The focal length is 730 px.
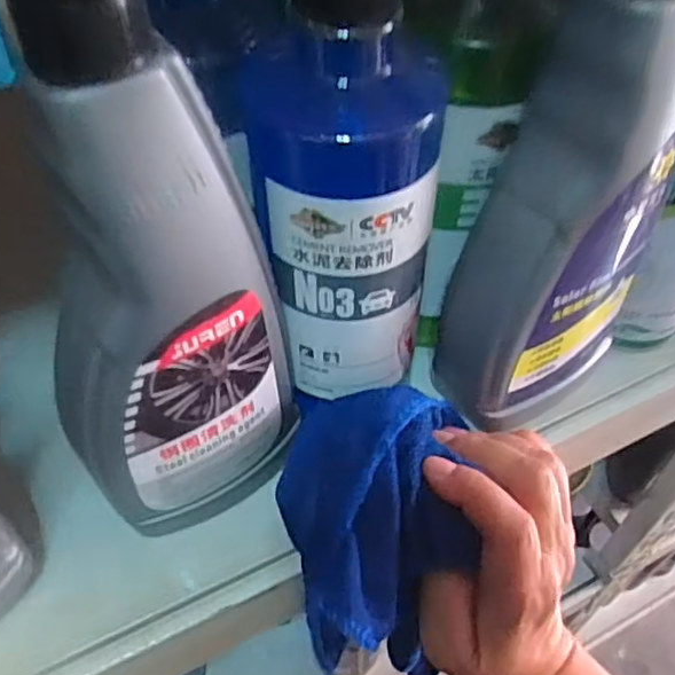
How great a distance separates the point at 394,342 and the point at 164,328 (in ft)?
0.343

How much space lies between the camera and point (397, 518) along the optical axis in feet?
0.868

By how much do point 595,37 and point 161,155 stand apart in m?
0.133

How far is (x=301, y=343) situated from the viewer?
290 millimetres

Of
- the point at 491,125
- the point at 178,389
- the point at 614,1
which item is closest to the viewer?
the point at 614,1

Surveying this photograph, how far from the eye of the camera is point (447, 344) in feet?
1.035

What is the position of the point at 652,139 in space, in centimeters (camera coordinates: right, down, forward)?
(10.3, -6.5, 23.9)

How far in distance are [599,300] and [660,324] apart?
77 millimetres

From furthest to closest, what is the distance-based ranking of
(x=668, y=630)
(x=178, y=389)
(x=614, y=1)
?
(x=668, y=630)
(x=178, y=389)
(x=614, y=1)

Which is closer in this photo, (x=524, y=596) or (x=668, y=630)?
(x=524, y=596)

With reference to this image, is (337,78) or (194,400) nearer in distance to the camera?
(337,78)

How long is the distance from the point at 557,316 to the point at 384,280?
7.3 cm

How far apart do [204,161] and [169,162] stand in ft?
0.038

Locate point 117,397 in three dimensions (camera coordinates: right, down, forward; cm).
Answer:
(-7.1, 1.9, 23.4)

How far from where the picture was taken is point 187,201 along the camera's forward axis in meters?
0.200

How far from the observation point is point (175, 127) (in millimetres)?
187

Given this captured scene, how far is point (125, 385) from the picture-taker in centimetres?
23.1

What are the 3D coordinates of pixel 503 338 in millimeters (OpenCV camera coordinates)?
(66, 1, 286)

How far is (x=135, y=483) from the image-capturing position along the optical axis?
0.268 m

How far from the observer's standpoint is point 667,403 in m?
0.373

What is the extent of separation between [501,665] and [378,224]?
0.183 m

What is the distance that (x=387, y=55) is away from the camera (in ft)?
0.714

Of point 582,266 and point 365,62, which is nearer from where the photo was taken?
point 365,62
